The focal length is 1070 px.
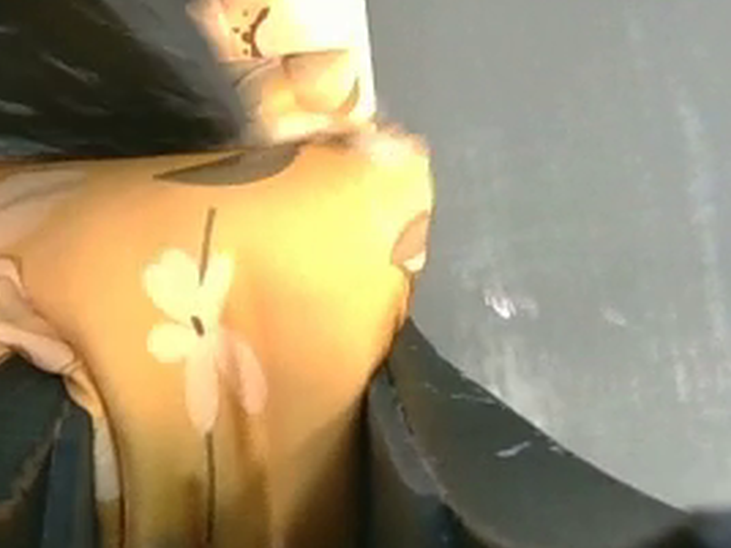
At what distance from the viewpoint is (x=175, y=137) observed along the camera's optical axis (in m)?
0.11

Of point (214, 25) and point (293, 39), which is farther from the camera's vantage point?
point (293, 39)

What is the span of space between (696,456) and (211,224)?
0.276ft

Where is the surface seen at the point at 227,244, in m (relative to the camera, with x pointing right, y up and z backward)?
(-0.014, 0.003, -0.104)

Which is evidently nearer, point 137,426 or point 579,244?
point 137,426

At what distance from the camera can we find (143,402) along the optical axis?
103 mm

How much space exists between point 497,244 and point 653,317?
2.4 centimetres

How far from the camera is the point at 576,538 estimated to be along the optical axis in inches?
2.69

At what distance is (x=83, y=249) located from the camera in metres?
0.10

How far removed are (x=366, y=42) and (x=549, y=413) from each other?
0.189 feet

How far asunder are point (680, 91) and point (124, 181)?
8.6cm

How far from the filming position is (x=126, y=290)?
0.10m

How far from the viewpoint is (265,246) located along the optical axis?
0.10 meters

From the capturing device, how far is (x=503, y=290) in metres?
0.15

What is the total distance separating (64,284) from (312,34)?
61 mm

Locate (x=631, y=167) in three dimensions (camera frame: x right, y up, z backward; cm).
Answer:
(3.7, 1.5, -15.5)

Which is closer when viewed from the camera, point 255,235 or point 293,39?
point 255,235

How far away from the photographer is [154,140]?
109 mm

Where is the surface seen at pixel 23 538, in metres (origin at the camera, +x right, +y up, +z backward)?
(-0.025, -0.019, -0.078)

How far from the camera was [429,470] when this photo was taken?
0.285 feet

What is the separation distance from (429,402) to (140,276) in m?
0.03
